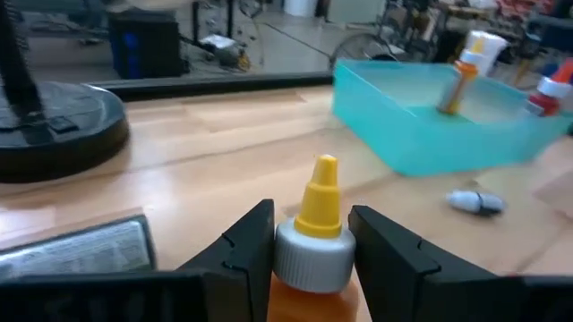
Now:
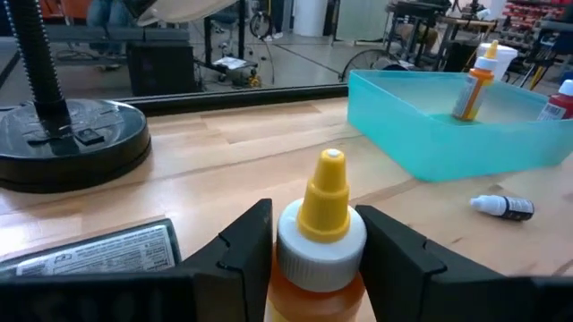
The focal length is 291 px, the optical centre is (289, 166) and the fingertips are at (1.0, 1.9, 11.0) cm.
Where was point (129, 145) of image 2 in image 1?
[106, 133]
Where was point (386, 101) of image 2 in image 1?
[371, 95]
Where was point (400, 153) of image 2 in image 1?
[382, 146]
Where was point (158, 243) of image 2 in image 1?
[132, 241]
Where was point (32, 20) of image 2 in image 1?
out of view
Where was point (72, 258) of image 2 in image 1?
[42, 257]
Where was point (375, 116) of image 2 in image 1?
[359, 109]
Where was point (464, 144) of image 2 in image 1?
[443, 141]
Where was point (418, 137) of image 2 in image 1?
[399, 133]
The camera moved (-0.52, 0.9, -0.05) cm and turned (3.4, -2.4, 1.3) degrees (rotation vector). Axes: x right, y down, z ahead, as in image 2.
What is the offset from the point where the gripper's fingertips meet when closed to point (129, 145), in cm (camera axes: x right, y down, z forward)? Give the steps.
Same point in image 1: (106, 133)
Lens distortion: small
With the camera's turn undone = (106, 133) rotated by (-3.4, 2.4, -1.3) degrees = (123, 155)
Shift in y = 155 − 145 = 10 px
Pixels from centre = 155 − 166 = -11 px
Depth = (focal length × move down − pixels from centre × move ahead) / shift = (291 × 0.9 − (-11) × (-0.05)) / 10 = (261.9 − 0.55) / 10 = 261.35 / 10 = 26.1 cm
Right of the camera = (x − centre x) × depth / focal length = (129 − 289) × 26.1 / 291 = -14.4 cm
Down from the camera = (y − centre y) × depth / focal length = (145 − 166) × 26.1 / 291 = -1.9 cm
Offset = (right, down, depth) − fingertips = (-14.4, -1.9, 26.1) − (1.0, 1.9, 11.0) = (-15.4, -3.8, 15.1) cm
Between the fingers? no
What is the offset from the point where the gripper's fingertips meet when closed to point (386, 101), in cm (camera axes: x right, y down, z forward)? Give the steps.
Same point in image 1: (371, 95)
Lens distortion: small
With the camera's turn undone = (371, 95) rotated by (-3.4, 2.4, -1.3) degrees = (382, 110)
Shift in y = 110 − 101 = 9 px, too small to triangulate
Depth ≈ 30.9 cm
Right of the camera = (x − centre x) × depth / focal length = (386 − 289) × 30.9 / 291 = 10.3 cm
Down from the camera = (y − centre y) × depth / focal length = (101 − 166) × 30.9 / 291 = -6.9 cm
Offset = (right, down, depth) − fingertips = (10.3, -6.9, 30.9) − (1.0, 1.9, 11.0) = (9.3, -8.8, 19.9) cm
Between the fingers? no
